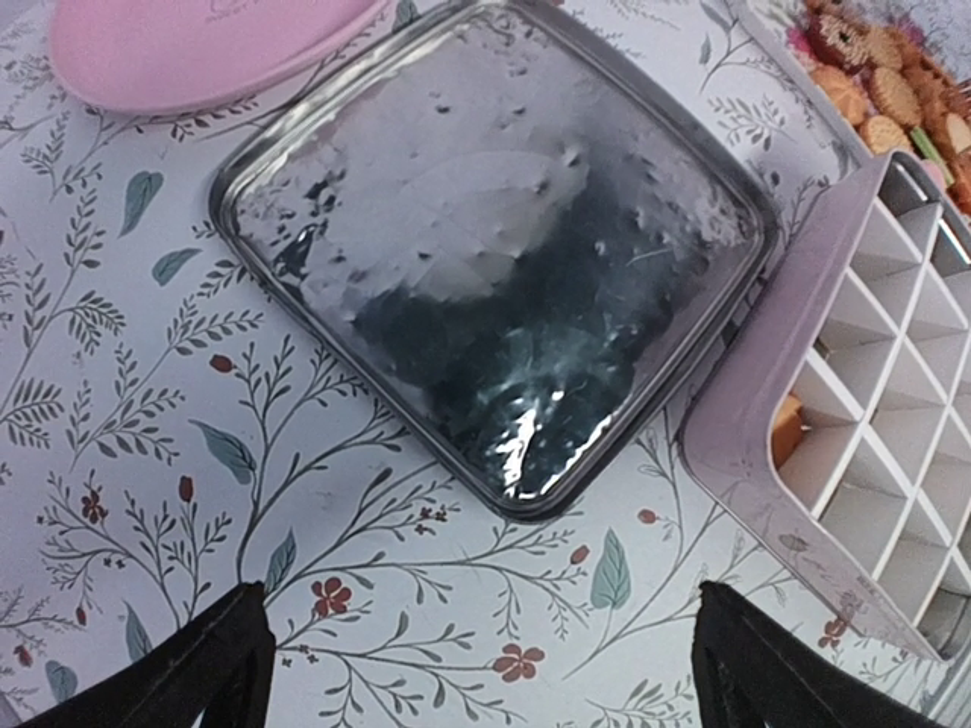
[INFO] gripper lateral delta to the pink plate seen at (x=137, y=56): 170 mm left.
[INFO] the tin lid seen at (x=483, y=211) distance from lens: 197 mm.
[INFO] the tin lid seen at (x=483, y=211) above/below tool axis (wrist cam): 54 mm up.
